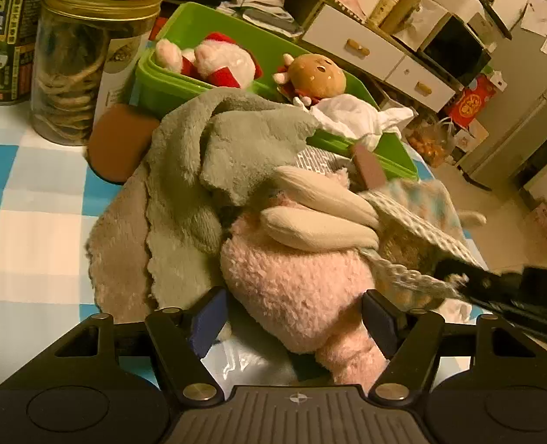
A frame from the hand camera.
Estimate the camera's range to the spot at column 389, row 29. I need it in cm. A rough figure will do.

125 centimetres from the camera.

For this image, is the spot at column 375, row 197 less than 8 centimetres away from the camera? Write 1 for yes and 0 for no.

0

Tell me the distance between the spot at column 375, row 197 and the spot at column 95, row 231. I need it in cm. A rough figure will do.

~15 centimetres

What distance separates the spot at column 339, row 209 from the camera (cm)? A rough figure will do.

Roughly 15 centimetres from the viewpoint.

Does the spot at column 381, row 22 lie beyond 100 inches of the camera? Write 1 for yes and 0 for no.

0

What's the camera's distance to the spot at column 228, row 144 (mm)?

Estimated at 156 millimetres.

